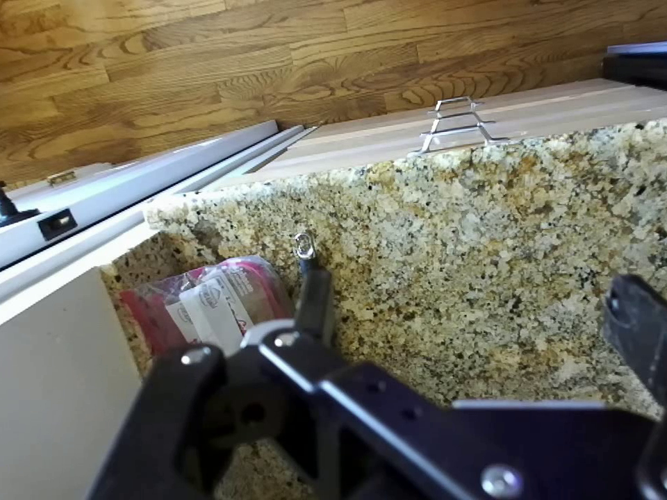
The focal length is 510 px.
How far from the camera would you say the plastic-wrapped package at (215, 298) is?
Around 606 mm
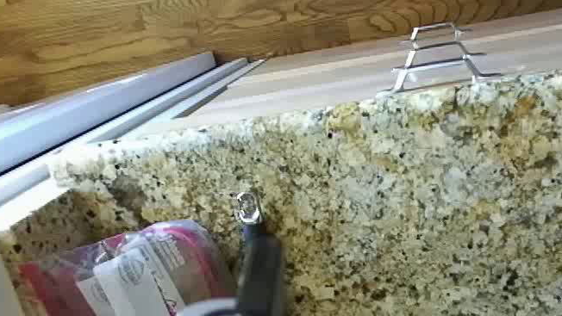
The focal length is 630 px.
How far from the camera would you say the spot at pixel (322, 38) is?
Around 1626 mm
